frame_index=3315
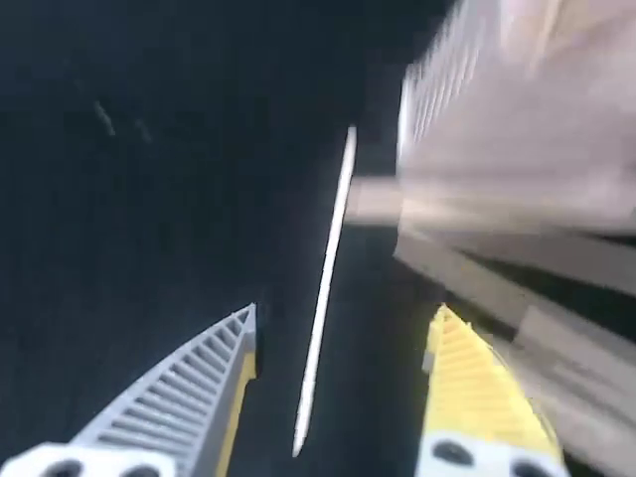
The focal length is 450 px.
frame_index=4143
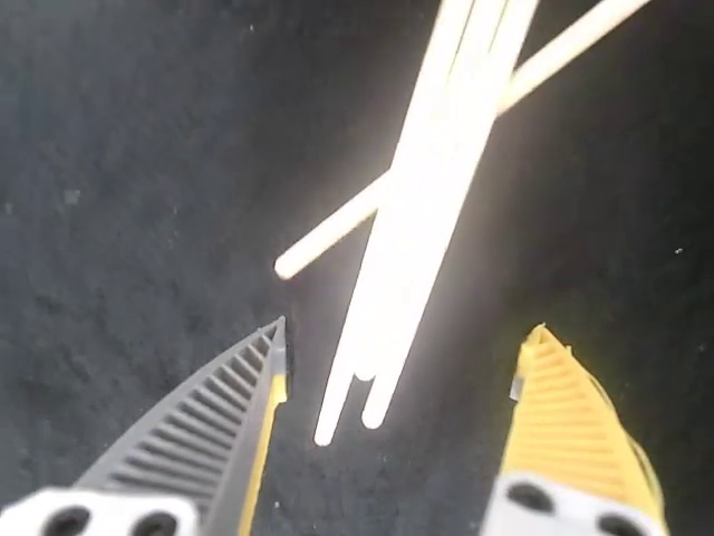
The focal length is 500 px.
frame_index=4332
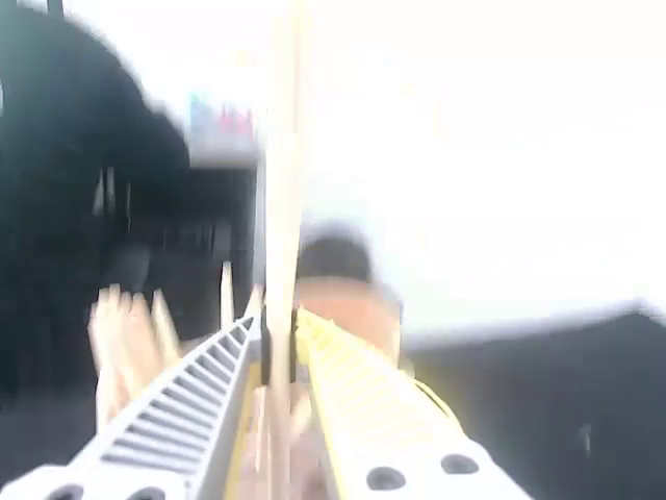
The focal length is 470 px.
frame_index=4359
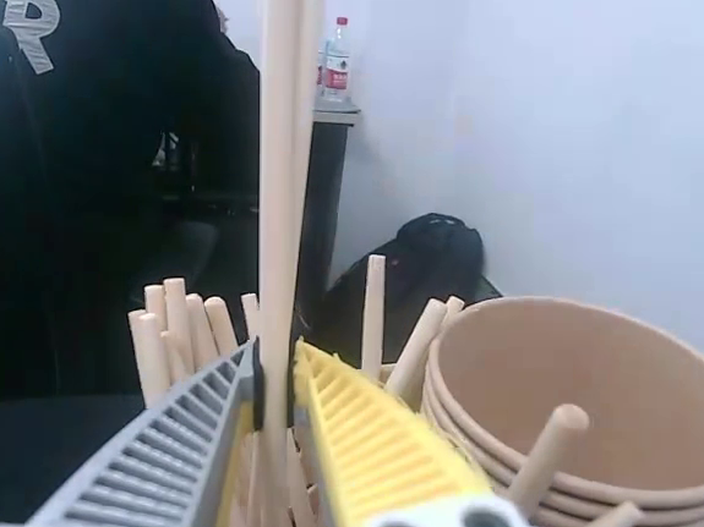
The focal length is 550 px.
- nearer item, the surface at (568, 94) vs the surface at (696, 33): The surface at (696, 33)
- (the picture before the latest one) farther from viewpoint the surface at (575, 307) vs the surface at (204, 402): The surface at (575, 307)
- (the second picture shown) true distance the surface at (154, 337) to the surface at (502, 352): 112 mm
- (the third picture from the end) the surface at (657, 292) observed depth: 149 mm
